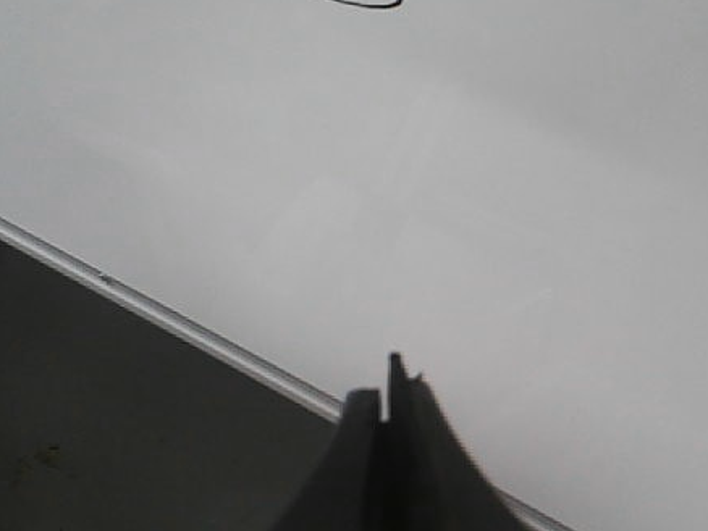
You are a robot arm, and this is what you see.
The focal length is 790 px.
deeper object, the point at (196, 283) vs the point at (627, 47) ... the point at (196, 283)
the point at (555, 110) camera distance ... 35.4 centimetres
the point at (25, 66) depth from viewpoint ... 48.6 centimetres
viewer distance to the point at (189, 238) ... 48.8 centimetres
